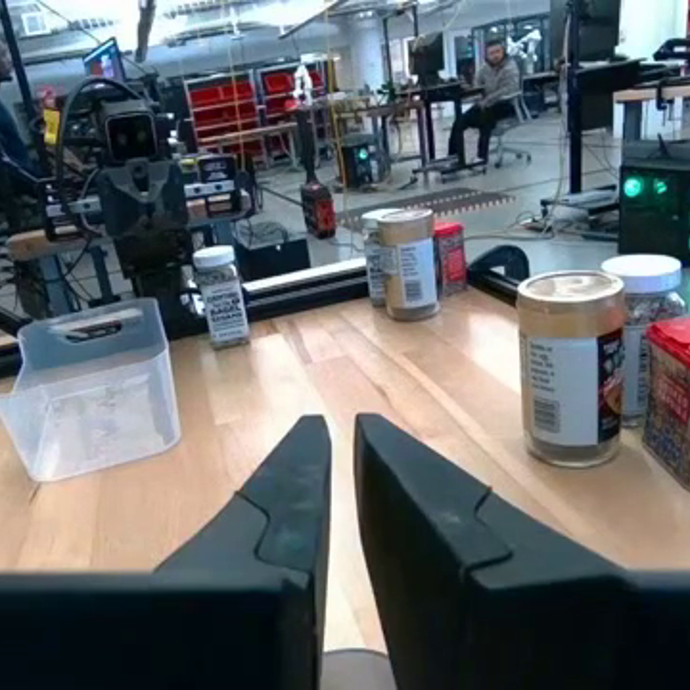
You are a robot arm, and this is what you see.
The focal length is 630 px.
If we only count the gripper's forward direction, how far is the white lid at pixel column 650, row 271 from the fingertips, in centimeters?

28

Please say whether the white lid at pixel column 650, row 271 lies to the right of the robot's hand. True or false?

true

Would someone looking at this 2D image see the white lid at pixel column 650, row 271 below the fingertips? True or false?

false

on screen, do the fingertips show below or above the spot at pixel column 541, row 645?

above

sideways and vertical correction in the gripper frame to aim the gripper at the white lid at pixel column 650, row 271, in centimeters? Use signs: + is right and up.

[22, -4]

